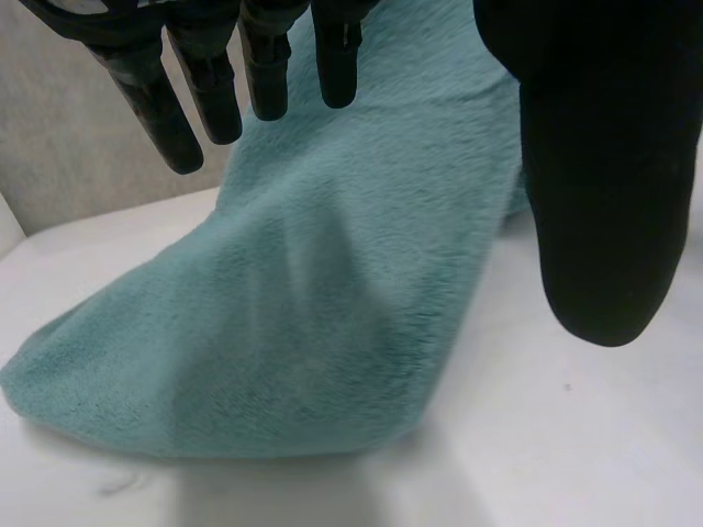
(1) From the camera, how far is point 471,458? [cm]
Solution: approximately 20.1 centimeters
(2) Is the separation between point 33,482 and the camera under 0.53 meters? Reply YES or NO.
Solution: YES
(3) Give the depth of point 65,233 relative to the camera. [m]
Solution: approximately 0.632 meters
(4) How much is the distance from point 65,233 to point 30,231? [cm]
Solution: approximately 9.0 centimeters
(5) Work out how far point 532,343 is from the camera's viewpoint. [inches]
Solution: approximately 10.1 inches
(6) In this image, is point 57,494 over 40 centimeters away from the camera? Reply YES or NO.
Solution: NO
